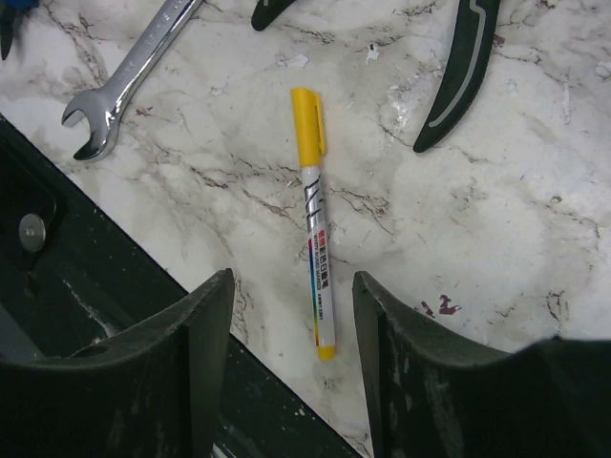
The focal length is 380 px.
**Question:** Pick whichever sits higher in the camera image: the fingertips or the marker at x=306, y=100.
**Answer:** The marker at x=306, y=100.

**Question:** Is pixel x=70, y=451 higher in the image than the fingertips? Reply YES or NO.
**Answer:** NO.

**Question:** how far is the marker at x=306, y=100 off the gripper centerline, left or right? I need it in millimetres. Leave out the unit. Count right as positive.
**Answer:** +5

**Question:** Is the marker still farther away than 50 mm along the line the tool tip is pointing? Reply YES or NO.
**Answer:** YES.

